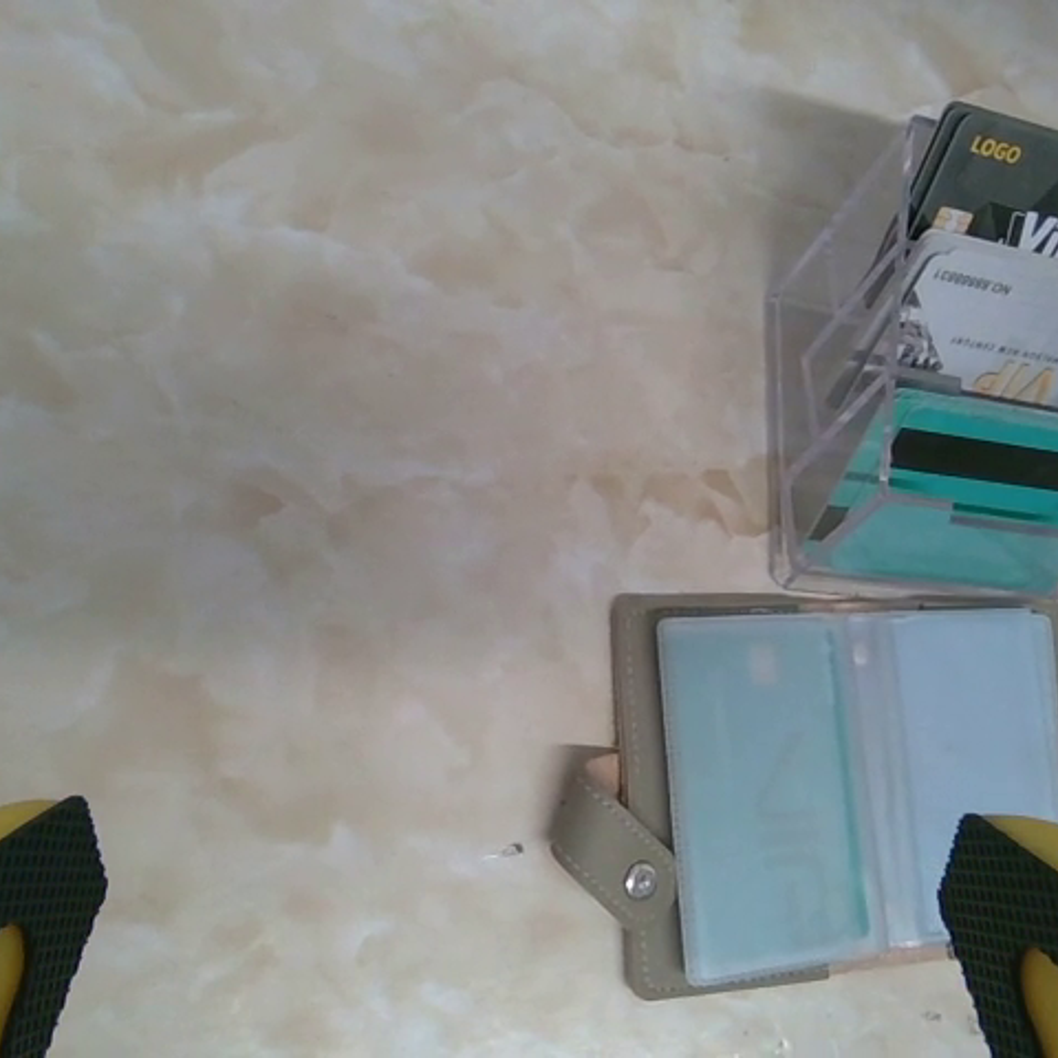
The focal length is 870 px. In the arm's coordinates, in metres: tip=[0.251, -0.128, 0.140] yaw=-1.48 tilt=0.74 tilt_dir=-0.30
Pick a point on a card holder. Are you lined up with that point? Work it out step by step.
Card holder: at (851, 794)
Where the gripper would land if it went straight down: (349, 782)
Gap right in the image: about 0.139 m
Gap up in the image: about -0.004 m
Image right, in the arm's axes = (cos(yaw), sin(yaw)) = (cos(-1.48), sin(-1.48)) = (0.091, -0.996)
Image up, in the arm's axes = (-sin(yaw), cos(yaw)) = (0.996, 0.091)
Move = gap right * image right + gap up * image up = 0.139 * (0.091, -0.996) + (-0.004) * (0.996, 0.091) = (0.009, -0.139) m
Goal = tip + move = (0.251, -0.128) + (0.009, -0.139) = (0.260, -0.267) m
Length of the move = sqrt(0.009^2 + (-0.139)^2) = 0.139 m
Lined up (within 0.02 m)? 0.139 >= 0.02, so no
